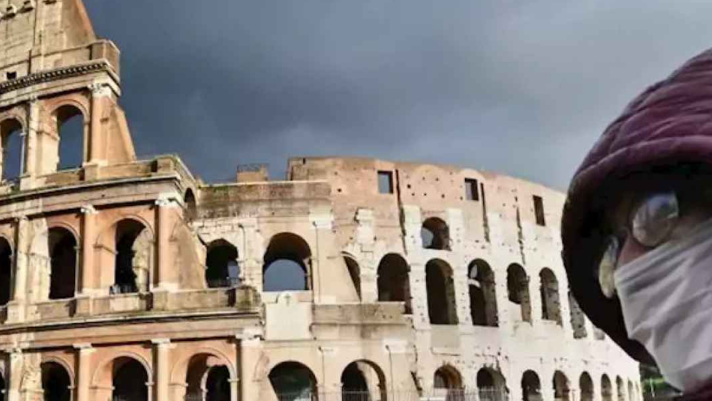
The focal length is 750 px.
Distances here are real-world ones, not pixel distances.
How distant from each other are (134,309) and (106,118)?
636 centimetres

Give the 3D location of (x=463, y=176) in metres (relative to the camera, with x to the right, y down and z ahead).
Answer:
(4.31, -0.96, 30.04)

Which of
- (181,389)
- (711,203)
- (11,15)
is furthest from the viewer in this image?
(11,15)

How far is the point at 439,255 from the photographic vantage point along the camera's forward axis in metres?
28.2

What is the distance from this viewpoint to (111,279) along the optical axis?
23.0 m

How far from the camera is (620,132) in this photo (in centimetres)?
101

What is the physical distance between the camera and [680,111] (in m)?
0.96

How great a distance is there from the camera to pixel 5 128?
25711 millimetres

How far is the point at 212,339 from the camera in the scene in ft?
70.3

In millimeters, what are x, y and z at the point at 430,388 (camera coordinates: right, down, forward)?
(2545, 6457, 25635)

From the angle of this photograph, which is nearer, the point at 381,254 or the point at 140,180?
the point at 140,180

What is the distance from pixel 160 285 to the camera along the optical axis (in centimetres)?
2183

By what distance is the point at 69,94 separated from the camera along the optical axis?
24.4 metres

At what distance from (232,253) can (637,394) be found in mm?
20332

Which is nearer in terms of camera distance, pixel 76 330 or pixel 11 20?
pixel 76 330

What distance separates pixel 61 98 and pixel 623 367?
25.4 metres

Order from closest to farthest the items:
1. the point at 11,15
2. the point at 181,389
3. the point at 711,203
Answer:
the point at 711,203, the point at 181,389, the point at 11,15

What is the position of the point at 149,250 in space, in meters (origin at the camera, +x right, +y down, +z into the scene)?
(-6.30, 1.52, 22.94)

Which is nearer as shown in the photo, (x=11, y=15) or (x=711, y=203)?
(x=711, y=203)

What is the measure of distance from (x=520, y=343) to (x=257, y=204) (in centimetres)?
1141

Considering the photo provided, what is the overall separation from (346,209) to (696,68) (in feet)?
88.2

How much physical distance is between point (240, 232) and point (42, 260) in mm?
6210

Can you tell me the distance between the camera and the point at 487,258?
2901 cm
